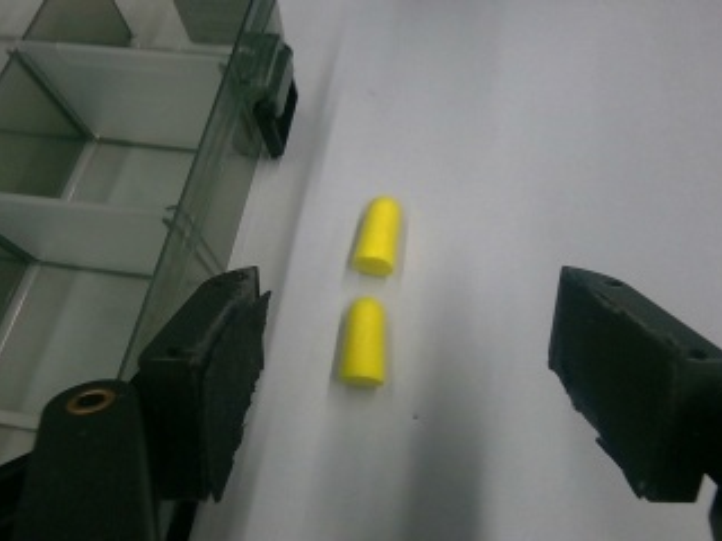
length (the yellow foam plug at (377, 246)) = 2.6 centimeters
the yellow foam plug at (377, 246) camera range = 14.3 centimeters
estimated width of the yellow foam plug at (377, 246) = 1.2 centimeters
